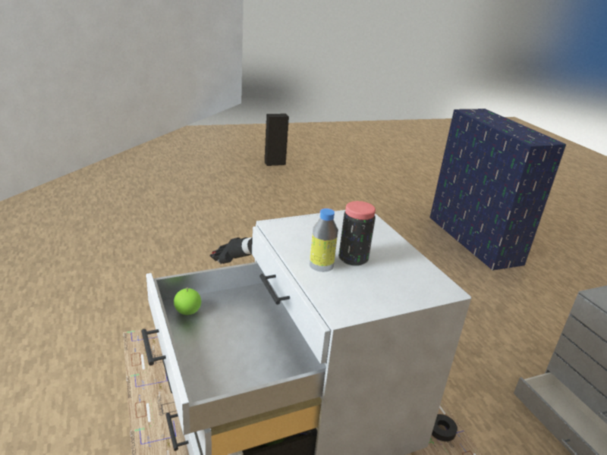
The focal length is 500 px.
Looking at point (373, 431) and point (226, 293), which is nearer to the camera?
point (373, 431)

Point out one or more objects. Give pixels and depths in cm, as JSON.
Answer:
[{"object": "jar", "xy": [356, 233], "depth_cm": 106.6}, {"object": "bottle", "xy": [324, 242], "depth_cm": 104.4}]

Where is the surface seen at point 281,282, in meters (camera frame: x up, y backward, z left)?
(-0.121, -1.105, 0.048)

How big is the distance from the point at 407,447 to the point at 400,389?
22.3 centimetres

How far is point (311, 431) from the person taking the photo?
110.3 cm

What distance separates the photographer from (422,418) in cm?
118.0

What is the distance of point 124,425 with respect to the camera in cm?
199.0

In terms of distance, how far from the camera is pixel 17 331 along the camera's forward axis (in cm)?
241.1

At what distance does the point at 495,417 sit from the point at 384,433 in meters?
1.27

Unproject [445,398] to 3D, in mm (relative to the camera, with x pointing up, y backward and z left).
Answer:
(-767, -2247, -634)

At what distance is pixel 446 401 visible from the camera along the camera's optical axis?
2.23 metres

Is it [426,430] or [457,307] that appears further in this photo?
[426,430]

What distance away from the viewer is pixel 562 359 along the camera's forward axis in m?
2.22

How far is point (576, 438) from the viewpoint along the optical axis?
1997 millimetres

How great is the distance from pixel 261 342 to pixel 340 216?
1.296ft

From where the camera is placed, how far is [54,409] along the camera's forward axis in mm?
2027

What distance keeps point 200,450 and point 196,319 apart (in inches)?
11.27

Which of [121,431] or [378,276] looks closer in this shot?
[378,276]
